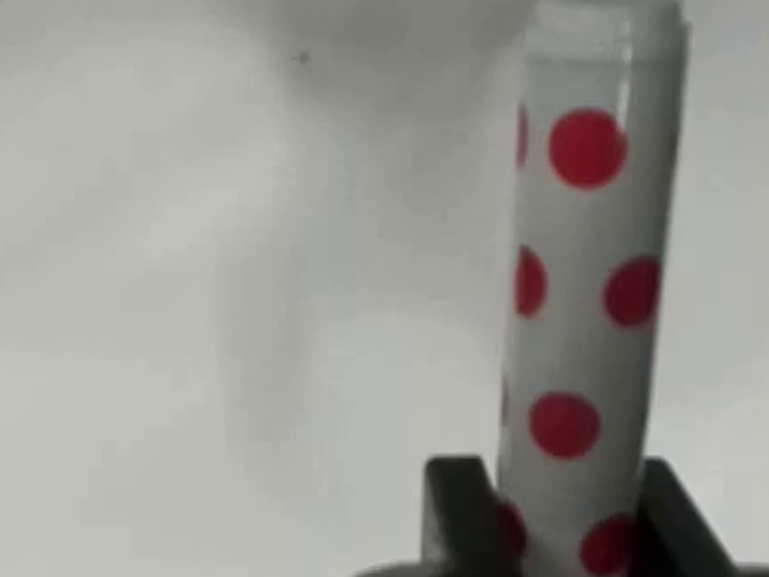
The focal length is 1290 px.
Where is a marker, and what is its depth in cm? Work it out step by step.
Pixel: (588, 348)
Endpoints: (501, 352), (654, 364)
Span in the image = sqrt((654 - 501)^2 + (364 - 352)^2) = 153 px
True span: about 1.7 cm
Depth = focal length * true span / span in the image = 1290 * 1.7 / 153 = 14.3 cm
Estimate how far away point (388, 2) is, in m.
0.263
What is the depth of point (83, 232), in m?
0.287
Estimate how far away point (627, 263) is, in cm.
13.6
